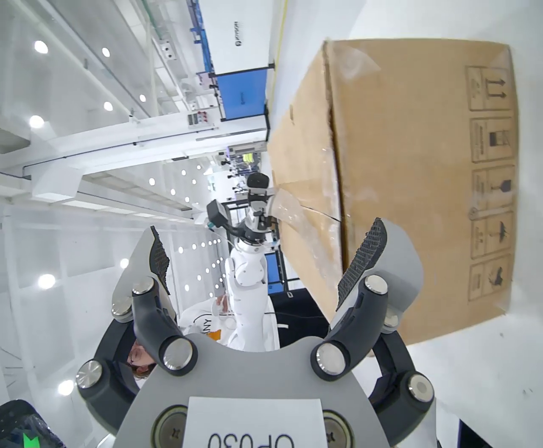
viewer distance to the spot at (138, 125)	4067mm
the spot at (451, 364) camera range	232mm
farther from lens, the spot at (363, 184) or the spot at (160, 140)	the spot at (160, 140)
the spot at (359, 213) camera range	136mm
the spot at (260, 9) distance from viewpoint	2497mm
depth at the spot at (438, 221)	137mm
